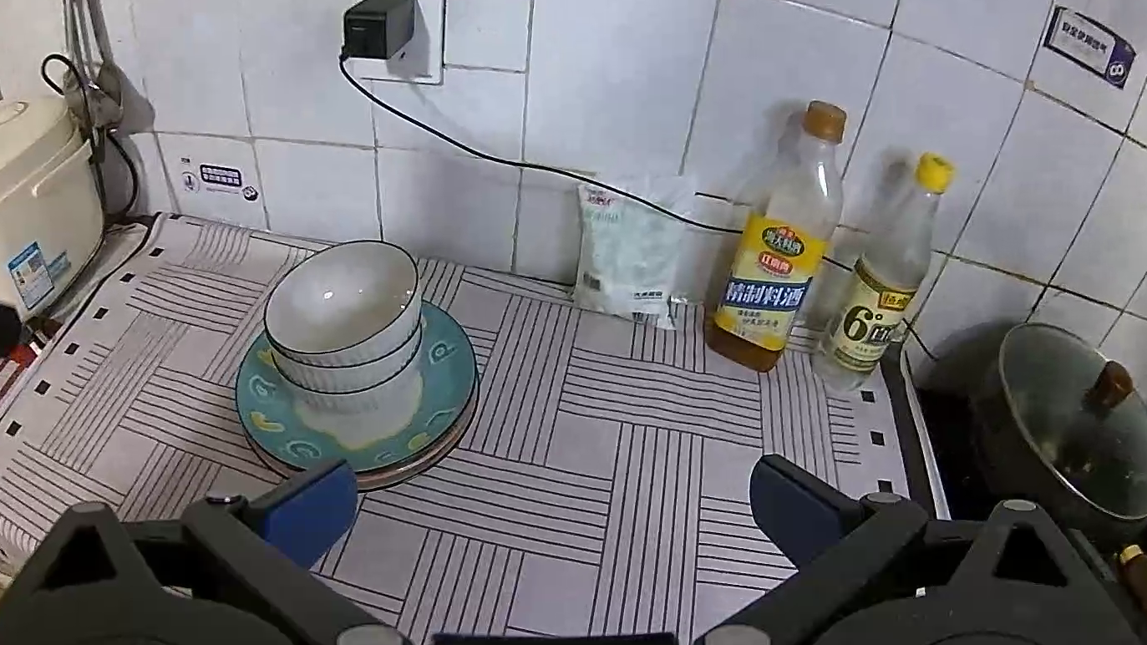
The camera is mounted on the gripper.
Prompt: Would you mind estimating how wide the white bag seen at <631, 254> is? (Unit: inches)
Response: Probably around 3.7 inches.

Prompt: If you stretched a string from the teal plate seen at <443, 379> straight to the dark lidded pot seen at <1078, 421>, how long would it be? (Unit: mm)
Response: That's roughly 648 millimeters.

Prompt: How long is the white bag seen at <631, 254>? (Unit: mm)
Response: Roughly 133 millimeters.

